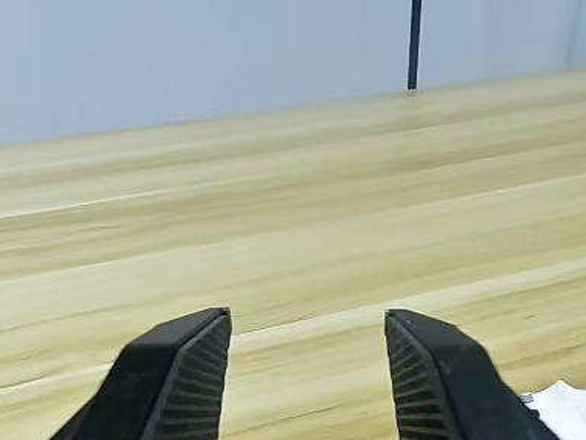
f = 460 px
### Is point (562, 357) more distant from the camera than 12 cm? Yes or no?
yes

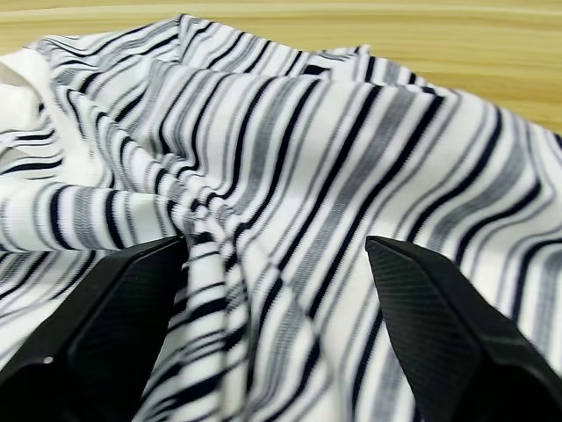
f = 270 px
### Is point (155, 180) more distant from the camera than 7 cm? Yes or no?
yes

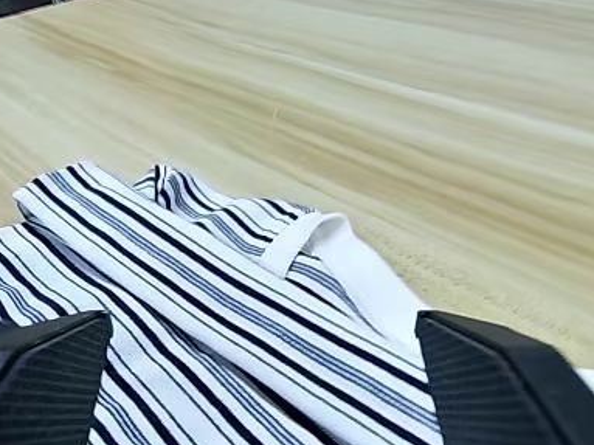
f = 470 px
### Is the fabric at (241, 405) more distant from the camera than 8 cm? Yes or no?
yes

